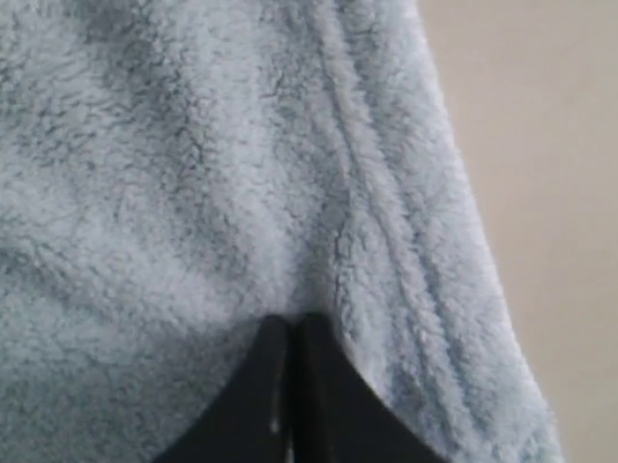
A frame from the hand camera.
The distance between the lens and the hem at pixel x=402, y=208 is 0.113 m.
The picture puts the point at x=109, y=47 at a depth of 0.101 m.
The point at x=46, y=15 lies at roughly 0.099 m from the camera.
From the look of it, the point at x=120, y=174 is 0.106 m from the camera.
The depth of the towel at pixel x=163, y=151 is 0.105 m.
Along the camera's viewing axis, the point at x=298, y=125 is 0.110 m out.
The point at x=296, y=22 sits 0.106 m from the camera.
